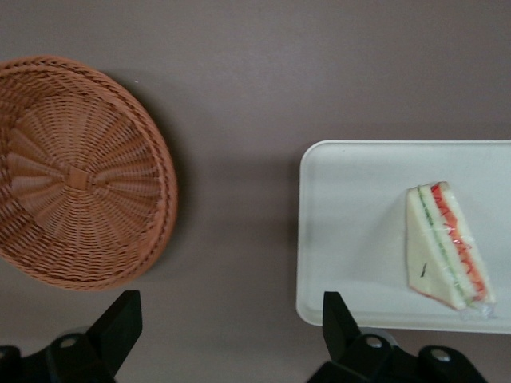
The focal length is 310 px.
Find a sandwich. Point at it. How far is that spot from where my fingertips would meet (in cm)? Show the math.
Where the fingertips would meet: pixel (234, 294), depth ~ 16.3 cm
Sandwich: pixel (447, 246), depth ~ 34.3 cm
Forward = object depth - fingertip depth = 34.3 - 16.3 = 18.0 cm
Right of the fingertips ~ 22.4 cm
Down from the fingertips ~ 0.4 cm
Straight-line distance = sqrt(forward**2 + right**2 + down**2) = sqrt(18.0**2 + 22.4**2 + 0.4**2) = 28.7 cm
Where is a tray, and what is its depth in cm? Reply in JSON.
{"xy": [351, 239], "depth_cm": 41.6}
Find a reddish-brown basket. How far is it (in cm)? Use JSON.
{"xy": [72, 175], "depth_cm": 41.4}
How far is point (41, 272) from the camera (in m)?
0.42
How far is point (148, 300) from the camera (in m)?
0.47
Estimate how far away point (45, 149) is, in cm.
40.6
